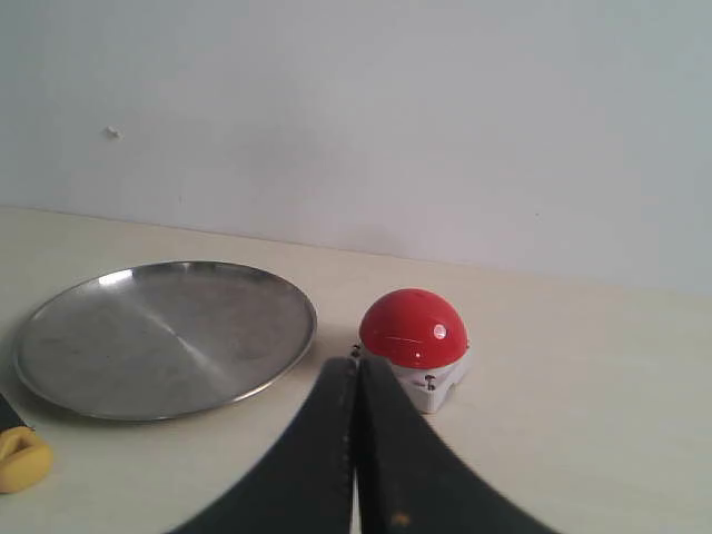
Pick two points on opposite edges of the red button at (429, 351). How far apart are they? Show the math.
True size: about 9.9 cm
Endpoints: (379, 300), (459, 381)
Size in pixels = sqrt((459 - 379)^2 + (381 - 300)^2) = 114 px
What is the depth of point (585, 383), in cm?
49.6
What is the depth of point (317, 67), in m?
0.630
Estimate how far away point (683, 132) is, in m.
0.596
